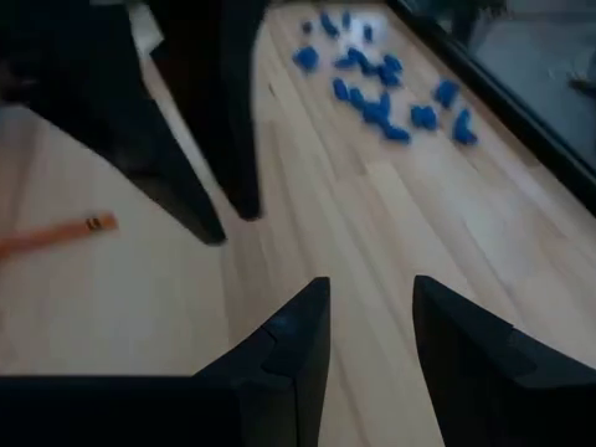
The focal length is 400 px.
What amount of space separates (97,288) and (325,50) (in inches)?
13.23

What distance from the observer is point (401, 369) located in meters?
0.201

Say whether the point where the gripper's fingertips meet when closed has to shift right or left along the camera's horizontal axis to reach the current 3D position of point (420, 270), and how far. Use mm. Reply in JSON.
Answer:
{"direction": "right", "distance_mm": 56}

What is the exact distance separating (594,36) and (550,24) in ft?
1.018

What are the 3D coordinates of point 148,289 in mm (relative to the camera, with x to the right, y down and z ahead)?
(-81, 36, 226)

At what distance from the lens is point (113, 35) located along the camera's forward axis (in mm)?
104

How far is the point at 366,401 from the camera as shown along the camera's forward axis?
0.189 m

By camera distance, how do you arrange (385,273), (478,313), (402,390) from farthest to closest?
1. (385,273)
2. (402,390)
3. (478,313)

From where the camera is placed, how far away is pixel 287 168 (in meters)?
0.301

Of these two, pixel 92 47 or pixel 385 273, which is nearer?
pixel 92 47

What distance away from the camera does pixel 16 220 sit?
0.254 m

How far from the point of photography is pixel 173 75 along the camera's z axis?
5.93 inches

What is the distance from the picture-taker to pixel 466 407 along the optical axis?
70mm

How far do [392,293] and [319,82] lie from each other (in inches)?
9.38

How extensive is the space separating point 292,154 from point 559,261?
204 millimetres

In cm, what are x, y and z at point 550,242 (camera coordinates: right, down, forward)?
(17.6, 1.3, 26.5)

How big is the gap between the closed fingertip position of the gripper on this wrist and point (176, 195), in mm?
66

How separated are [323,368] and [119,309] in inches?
6.42

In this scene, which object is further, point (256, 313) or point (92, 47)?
point (256, 313)

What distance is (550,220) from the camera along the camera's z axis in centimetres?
28.0

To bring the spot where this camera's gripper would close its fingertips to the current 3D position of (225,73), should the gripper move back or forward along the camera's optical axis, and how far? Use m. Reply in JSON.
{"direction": "forward", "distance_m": 0.023}

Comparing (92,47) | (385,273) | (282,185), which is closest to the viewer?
(92,47)

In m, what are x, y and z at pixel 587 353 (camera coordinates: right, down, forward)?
(0.162, 0.073, 0.210)

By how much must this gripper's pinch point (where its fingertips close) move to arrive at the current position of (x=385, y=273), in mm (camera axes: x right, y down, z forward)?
(33, 11, 133)

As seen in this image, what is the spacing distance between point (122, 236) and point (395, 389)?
17.8 centimetres

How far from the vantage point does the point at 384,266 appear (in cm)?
24.5

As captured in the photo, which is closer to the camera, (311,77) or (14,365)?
(14,365)
